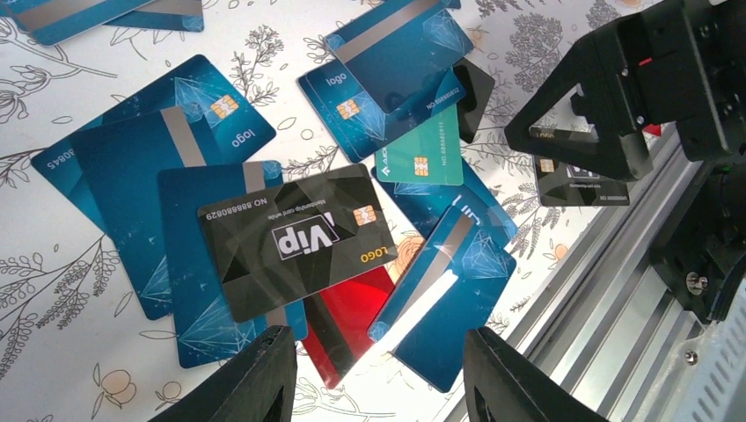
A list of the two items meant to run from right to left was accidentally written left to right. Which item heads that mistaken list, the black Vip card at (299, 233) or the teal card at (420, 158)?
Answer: The black Vip card.
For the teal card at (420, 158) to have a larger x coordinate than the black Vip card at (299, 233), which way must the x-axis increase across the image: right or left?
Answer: Right.
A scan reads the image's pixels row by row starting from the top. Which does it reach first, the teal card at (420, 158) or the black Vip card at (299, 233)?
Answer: The teal card.
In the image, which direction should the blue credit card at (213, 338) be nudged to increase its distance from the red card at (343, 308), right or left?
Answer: Left.
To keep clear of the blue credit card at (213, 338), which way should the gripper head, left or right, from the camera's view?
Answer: Right.
